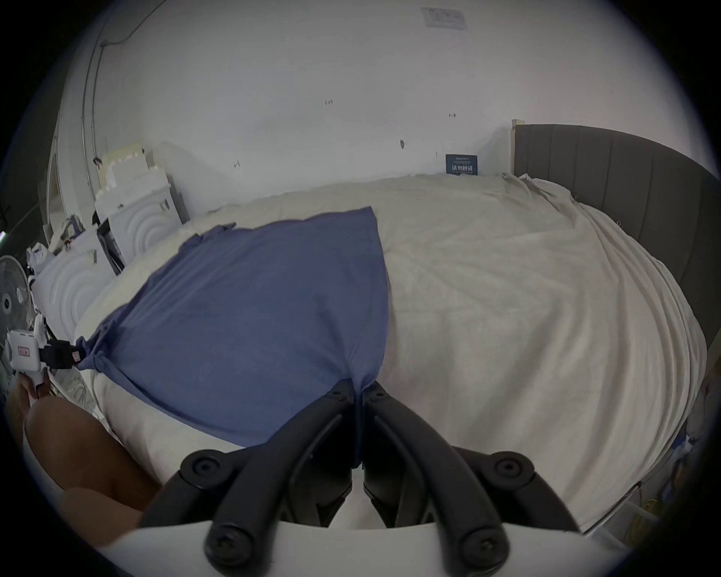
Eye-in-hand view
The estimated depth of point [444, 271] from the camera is 10.6 inches.
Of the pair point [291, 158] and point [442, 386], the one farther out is point [291, 158].
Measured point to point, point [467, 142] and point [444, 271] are 40.0 inches apart.
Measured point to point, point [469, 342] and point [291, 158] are 47.7 inches apart.
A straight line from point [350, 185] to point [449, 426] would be 36.4 inches long.
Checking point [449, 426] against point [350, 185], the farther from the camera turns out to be point [350, 185].
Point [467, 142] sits 32.8 inches from the camera.
